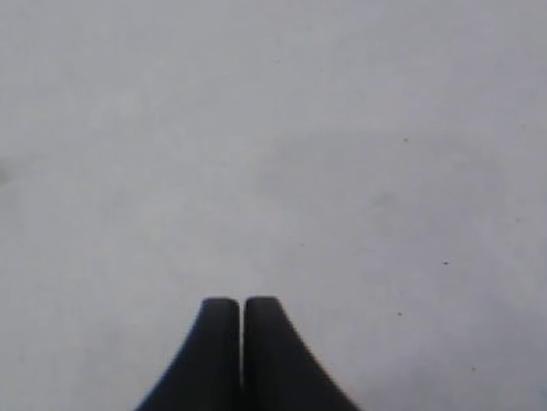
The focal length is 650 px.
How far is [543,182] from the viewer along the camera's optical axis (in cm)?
25.2

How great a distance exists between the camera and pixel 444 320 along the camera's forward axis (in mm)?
221

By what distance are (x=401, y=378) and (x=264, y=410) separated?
0.446 feet

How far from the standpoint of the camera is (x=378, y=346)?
21.7cm

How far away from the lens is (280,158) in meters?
0.264

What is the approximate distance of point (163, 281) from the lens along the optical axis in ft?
0.765

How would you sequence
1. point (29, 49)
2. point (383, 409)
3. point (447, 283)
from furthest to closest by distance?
point (29, 49)
point (447, 283)
point (383, 409)

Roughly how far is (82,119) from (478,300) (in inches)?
7.00

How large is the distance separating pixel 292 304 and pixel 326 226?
0.035 meters

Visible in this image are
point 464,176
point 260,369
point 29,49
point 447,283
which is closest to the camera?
point 260,369

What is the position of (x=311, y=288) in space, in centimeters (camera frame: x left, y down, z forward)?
(-1.3, 2.9, 23.0)

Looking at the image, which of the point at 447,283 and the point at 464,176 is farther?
the point at 464,176

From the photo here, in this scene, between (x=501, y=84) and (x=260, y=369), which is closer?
(x=260, y=369)

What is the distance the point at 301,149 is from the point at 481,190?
71 mm

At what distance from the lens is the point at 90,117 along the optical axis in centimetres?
28.3

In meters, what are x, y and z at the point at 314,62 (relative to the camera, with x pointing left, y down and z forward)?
(-0.019, -0.066, 0.297)

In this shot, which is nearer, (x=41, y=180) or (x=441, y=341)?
(x=441, y=341)

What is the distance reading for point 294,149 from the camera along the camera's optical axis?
267 mm

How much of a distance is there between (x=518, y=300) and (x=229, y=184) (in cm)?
11.2

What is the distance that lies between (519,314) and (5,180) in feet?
0.659

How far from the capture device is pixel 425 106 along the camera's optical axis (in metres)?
0.277

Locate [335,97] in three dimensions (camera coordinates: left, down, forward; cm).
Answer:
(-2.7, -4.7, 28.3)

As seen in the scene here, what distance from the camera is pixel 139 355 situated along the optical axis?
218mm
